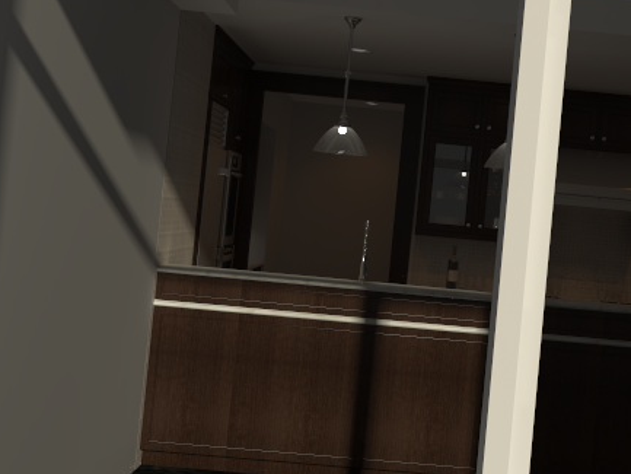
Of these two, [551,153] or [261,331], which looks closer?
[551,153]

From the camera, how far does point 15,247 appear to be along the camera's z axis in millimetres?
4491

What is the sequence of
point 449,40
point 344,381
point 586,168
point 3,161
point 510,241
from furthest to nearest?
point 586,168 → point 449,40 → point 344,381 → point 3,161 → point 510,241

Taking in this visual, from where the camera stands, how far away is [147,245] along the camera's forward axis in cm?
683

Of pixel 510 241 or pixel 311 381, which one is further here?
pixel 311 381

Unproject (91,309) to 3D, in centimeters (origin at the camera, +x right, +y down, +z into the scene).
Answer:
(-96, 31, 570)

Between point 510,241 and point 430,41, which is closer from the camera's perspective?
point 510,241

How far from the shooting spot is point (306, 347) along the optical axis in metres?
7.13

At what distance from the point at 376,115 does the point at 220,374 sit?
7136 mm

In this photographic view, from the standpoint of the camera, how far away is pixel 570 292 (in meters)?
10.3

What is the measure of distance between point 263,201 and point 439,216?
110 inches

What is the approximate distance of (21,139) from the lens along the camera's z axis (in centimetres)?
442

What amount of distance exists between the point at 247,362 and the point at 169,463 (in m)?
0.70

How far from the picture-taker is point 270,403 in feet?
23.5

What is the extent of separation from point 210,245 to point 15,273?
4.56m

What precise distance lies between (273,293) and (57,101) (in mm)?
2563

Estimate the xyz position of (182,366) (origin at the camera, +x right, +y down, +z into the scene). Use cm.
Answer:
(-71, 70, 718)

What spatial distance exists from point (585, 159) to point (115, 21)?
5.23 metres

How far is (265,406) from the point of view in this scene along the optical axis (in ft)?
23.5

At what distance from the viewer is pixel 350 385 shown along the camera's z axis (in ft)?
23.4

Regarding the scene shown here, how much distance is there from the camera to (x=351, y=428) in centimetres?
712

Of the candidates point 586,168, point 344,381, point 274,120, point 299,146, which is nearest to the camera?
point 344,381

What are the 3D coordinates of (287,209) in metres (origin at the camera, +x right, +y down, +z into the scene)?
(-0.29, -0.30, 13.99)
